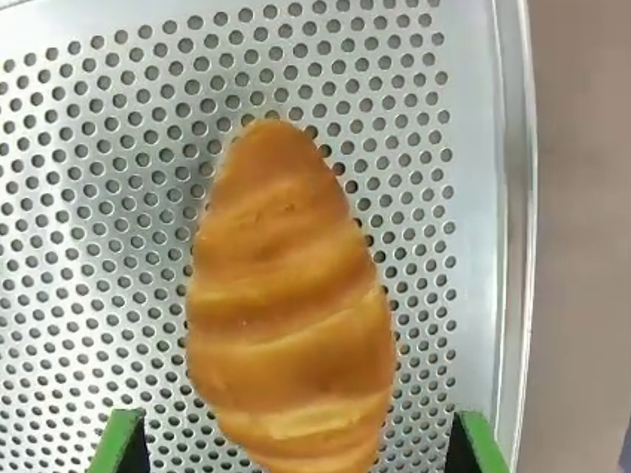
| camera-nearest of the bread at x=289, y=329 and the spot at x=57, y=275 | bread at x=289, y=329 |
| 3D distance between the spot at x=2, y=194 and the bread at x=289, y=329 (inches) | 4 |
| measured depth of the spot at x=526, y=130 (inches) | 7 |
